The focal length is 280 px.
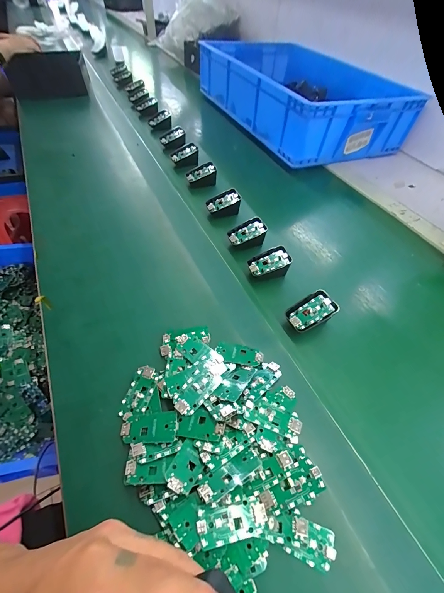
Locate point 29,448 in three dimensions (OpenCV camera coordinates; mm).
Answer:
(-439, 347, 638)

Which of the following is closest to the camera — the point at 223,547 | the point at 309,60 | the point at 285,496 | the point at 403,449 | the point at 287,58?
the point at 223,547

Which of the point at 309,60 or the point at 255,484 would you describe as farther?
the point at 309,60

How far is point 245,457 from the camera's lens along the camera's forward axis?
0.941ft

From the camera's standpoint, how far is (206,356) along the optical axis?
0.361 metres

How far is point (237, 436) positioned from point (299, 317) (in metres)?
0.187

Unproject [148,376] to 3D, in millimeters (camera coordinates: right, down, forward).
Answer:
(-91, 100, 349)

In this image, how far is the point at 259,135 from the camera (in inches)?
32.34

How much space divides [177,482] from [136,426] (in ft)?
0.254

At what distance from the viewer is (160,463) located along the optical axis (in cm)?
29.3

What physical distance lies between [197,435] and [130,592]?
15.8cm

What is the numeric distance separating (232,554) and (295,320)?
0.267 m

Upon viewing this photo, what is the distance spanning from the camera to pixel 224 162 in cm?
94.5

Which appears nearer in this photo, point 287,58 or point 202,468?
point 202,468

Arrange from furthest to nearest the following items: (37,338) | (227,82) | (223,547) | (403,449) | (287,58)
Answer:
(287,58), (227,82), (37,338), (403,449), (223,547)

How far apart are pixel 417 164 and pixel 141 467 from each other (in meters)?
0.976

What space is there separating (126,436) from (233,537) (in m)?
0.144

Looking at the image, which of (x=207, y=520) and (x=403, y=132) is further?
(x=403, y=132)

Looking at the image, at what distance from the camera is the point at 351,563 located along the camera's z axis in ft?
0.839

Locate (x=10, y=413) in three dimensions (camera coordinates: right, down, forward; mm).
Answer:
(-494, 273, 653)

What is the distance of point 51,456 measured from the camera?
0.518 m

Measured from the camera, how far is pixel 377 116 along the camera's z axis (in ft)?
2.269

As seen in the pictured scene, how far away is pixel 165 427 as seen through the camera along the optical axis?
311 millimetres
